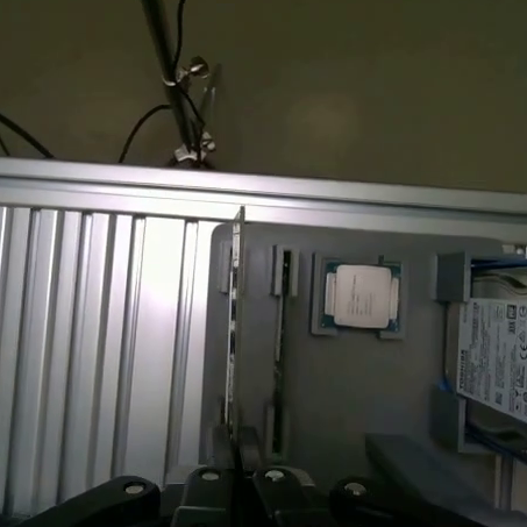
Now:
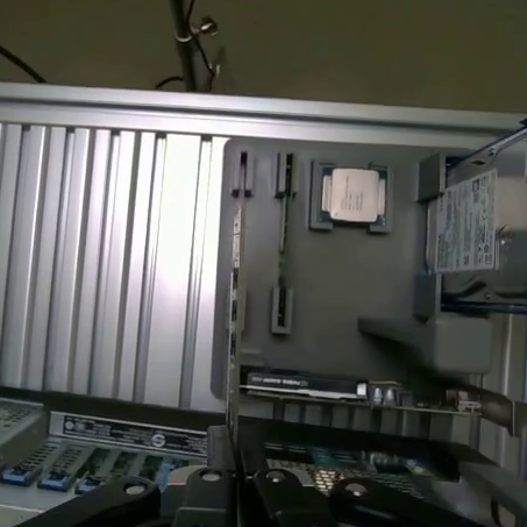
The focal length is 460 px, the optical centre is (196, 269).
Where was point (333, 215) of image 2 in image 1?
[337, 321]
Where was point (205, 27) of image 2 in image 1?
[195, 68]
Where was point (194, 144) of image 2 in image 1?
[178, 228]
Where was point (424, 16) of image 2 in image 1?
[429, 34]
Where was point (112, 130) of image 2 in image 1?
[83, 212]
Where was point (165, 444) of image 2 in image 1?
out of view
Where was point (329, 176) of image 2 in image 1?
[334, 273]
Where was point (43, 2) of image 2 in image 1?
[32, 18]
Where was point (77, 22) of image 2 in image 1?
[67, 39]
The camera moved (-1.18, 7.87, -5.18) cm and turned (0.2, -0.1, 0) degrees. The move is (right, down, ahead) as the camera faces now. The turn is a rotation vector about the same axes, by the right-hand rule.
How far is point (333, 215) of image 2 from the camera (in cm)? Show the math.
In image 1: (337, 321)
Lens distortion: small
Without the rotation = (337, 321) rotated by (-0.2, 0.1, 0) degrees = (338, 323)
Parallax in y = 323 - 215 = 108 px
Pixels from centre = 323 - 269 = 54 px
Depth = (focal length × move down - pixels from centre × move ahead) / parallax = (460 × 7.87 - 54 × (-5.18)) / 108 = (3620.2 - (-279.72)) / 108 = 3899.92 / 108 = 36.1 cm
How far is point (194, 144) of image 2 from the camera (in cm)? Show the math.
In image 1: (178, 228)
Lens distortion: small
Without the rotation = (178, 228) rotated by (-0.2, 0.1, 0) degrees = (179, 230)
Parallax in y = 230 - 144 = 86 px
Pixels from centre = 230 - 269 = -39 px
Depth = (focal length × move down - pixels from centre × move ahead) / parallax = (460 × 7.87 - (-39) × (-5.18)) / 86 = (3620.2 - 202.02) / 86 = 3418.18 / 86 = 39.7 cm
